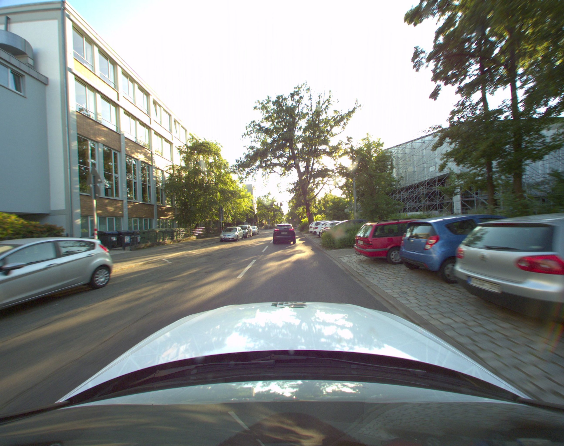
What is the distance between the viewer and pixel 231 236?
2067cm

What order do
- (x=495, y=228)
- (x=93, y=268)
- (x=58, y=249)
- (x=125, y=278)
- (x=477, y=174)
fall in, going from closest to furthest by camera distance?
(x=495, y=228)
(x=58, y=249)
(x=93, y=268)
(x=125, y=278)
(x=477, y=174)

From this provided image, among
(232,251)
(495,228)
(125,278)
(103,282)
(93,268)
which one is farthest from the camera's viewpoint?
(232,251)

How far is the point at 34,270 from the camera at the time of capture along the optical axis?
4.30 metres

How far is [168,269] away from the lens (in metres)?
7.99

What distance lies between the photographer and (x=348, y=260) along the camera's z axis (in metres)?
8.54

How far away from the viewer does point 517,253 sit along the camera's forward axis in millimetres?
2839

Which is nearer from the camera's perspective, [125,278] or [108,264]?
[108,264]

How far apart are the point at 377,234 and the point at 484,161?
5.03 meters

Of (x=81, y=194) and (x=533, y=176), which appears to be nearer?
(x=81, y=194)

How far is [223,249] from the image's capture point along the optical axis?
14044 mm

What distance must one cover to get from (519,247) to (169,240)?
22584 millimetres

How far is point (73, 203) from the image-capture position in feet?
49.6

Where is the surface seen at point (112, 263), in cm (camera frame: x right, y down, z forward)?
(-517, 124, 629)

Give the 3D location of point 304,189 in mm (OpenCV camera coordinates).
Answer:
(2577, -4458, 29911)

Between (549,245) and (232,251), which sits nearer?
(549,245)

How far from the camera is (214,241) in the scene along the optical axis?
72.4ft

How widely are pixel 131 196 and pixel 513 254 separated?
2642 cm

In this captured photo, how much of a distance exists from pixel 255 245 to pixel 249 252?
3815mm

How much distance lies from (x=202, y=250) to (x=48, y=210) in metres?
11.4

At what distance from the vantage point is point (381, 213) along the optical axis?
18407mm

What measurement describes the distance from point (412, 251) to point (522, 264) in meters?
2.86

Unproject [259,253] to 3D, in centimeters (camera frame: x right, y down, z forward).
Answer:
(-138, 164, 1118)
